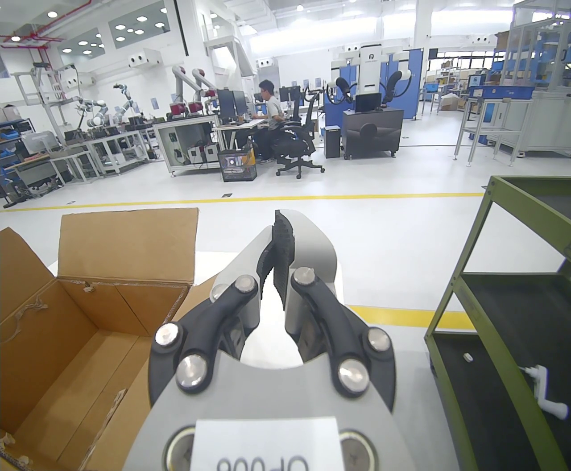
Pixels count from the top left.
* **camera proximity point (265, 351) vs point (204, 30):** point (265, 351)
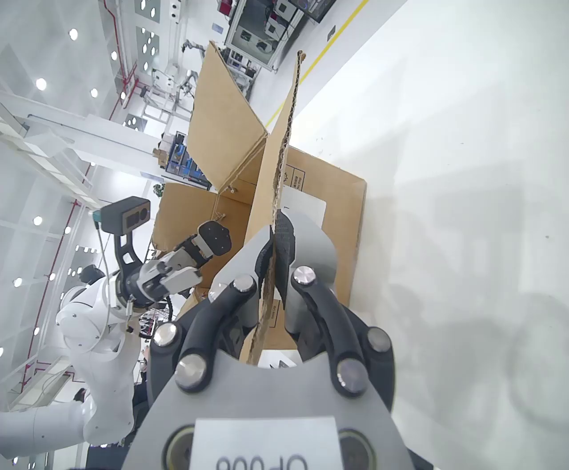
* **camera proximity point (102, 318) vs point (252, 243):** point (252, 243)
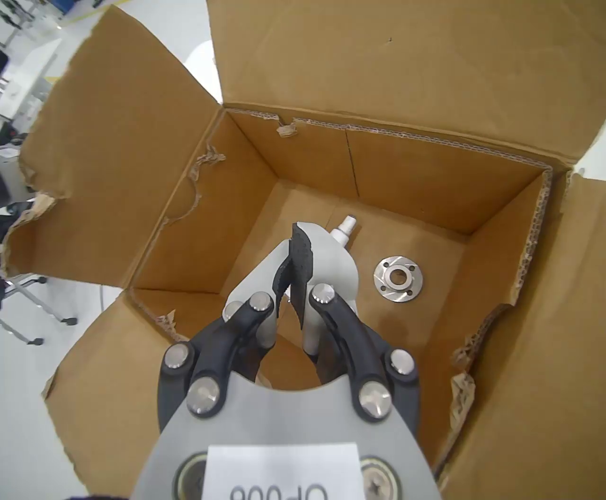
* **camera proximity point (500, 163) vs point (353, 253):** point (500, 163)
